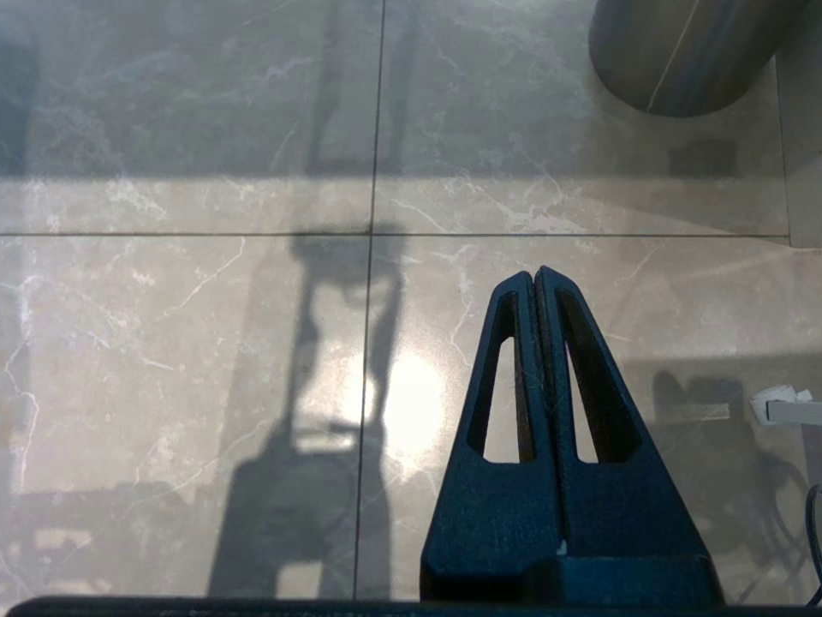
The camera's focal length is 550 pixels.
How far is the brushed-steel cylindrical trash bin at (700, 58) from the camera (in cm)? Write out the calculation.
Actual size ≈ 19.8 cm
Edge pixels: (591, 58), (769, 58)
Apparent size = 769 − 591 = 178 px
Depth = focal length × actual size ÷ apparent size = 550 × 19.8 ÷ 178 = 61.2 cm
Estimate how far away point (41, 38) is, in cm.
71.9
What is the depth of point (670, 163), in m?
0.658
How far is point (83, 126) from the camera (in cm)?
69.9
